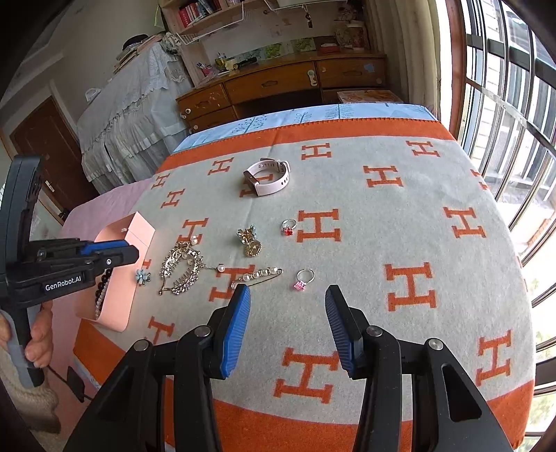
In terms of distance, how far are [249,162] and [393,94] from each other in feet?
2.503

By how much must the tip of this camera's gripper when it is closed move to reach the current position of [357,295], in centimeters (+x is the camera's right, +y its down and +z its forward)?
(5.9, 1.2, 4.4)

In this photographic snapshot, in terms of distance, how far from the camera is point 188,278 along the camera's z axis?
0.753ft

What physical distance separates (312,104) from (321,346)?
1.152m

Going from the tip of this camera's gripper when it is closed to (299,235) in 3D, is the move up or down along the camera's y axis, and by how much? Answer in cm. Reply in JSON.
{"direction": "up", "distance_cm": 4.0}

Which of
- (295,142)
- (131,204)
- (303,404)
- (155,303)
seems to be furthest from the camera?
(131,204)

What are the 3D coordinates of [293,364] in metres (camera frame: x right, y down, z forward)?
(0.005, 0.102, 0.152)

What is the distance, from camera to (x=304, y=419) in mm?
122

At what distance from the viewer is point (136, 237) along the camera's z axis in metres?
0.262

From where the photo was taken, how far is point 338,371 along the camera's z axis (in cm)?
14.0

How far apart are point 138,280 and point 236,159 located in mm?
265

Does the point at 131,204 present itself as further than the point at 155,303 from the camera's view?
Yes

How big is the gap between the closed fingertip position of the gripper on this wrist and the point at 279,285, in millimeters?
69

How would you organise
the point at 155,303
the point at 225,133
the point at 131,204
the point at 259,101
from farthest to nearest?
the point at 259,101 > the point at 131,204 > the point at 225,133 > the point at 155,303

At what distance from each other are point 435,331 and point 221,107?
131.2 centimetres

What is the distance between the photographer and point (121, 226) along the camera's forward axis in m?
0.289

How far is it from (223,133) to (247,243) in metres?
0.375

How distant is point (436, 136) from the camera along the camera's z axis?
27.7cm

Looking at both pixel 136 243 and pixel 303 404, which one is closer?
pixel 303 404

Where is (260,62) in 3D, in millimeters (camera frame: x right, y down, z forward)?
(-181, -1177, 1049)

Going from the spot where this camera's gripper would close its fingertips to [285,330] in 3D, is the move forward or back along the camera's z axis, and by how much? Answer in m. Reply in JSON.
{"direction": "forward", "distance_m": 0.042}

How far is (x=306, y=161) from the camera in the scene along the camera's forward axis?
11.88 inches

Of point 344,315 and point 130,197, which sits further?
point 130,197

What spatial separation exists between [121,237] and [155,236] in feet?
0.321

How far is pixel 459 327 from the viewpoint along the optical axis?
126 mm

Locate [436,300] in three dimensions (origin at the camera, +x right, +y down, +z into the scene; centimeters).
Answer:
(13.1, 5.4, 14.8)

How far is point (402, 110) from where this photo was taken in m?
0.357
